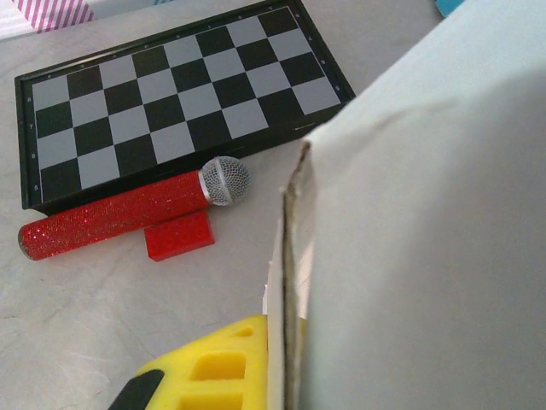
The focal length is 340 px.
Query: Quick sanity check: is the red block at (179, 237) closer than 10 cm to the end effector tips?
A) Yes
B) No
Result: B
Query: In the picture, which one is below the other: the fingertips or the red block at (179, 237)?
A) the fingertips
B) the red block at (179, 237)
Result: A
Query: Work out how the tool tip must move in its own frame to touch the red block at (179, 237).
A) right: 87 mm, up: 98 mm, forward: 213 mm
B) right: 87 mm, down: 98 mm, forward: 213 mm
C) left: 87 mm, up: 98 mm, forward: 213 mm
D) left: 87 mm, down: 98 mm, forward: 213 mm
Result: D
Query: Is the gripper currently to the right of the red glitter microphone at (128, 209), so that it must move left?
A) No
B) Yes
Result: B
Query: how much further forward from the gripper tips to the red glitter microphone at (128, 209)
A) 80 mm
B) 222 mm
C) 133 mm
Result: B
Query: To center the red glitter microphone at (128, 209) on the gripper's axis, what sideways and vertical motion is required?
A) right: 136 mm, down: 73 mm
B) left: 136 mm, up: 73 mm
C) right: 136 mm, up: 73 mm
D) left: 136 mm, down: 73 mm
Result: D
